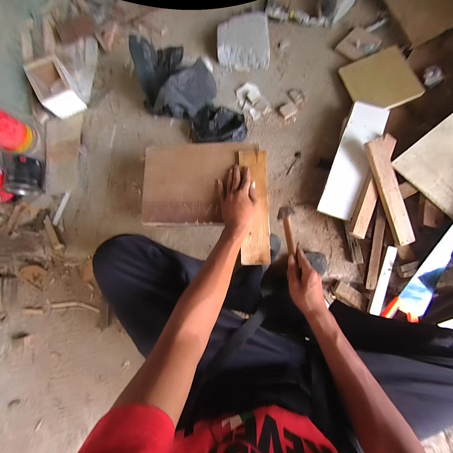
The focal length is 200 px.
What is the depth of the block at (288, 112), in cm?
75.9
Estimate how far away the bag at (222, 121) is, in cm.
75.4
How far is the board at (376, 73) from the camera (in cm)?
72.4
